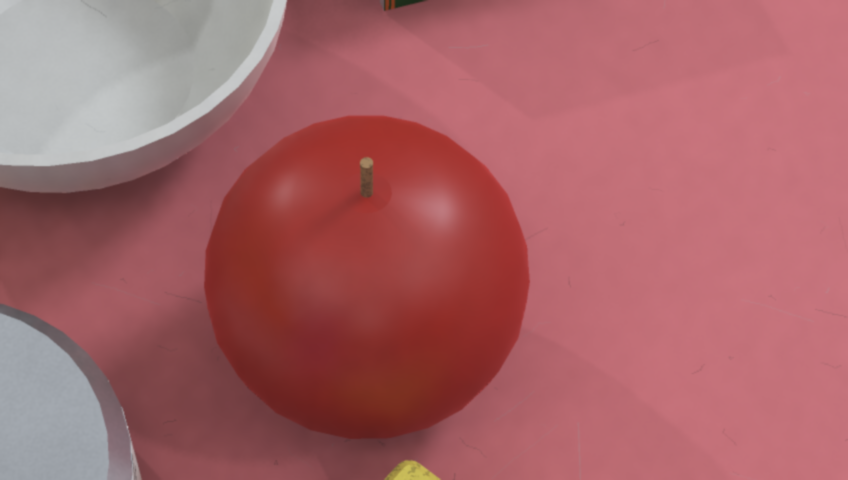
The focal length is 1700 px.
Q1. From this vantage point, how far off is the spot at pixel 137,476?
Options: 34.8 cm | 108.3 cm | 191.1 cm | 61.4 cm
A1. 34.8 cm

Q2. How far away does the spot at pixel 634,47 sit from the point where this was shot?
Options: 67.0 cm | 43.9 cm
A2. 43.9 cm

Q3. Based on this photo, what's the distance between the spot at pixel 137,476 and the spot at pixel 90,388? (in cm)
A3. 2.1 cm.

